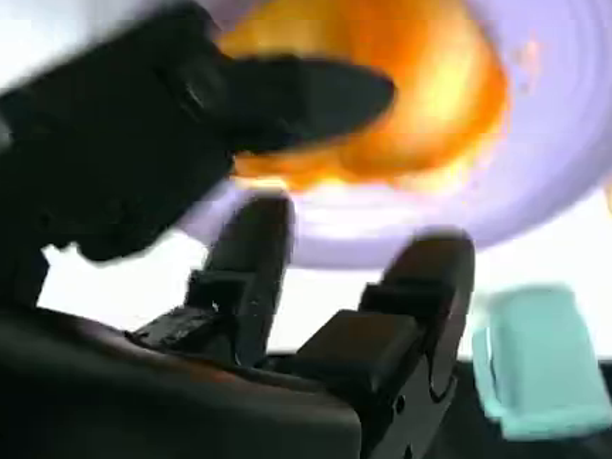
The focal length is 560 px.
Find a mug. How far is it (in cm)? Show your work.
Pixel: (539, 381)
Edge pixels: (476, 386), (592, 348)
Span in pixels = sqrt((592 - 476)^2 + (386 - 348)^2) = 122 px
Physical span ≈ 8.4 cm
Distance from the camera = focal length * physical span / span in pixels = 560 * 8.4 / 122 = 38.6 cm
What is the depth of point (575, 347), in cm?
37.5
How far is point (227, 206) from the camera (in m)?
0.238
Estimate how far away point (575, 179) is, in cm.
23.9
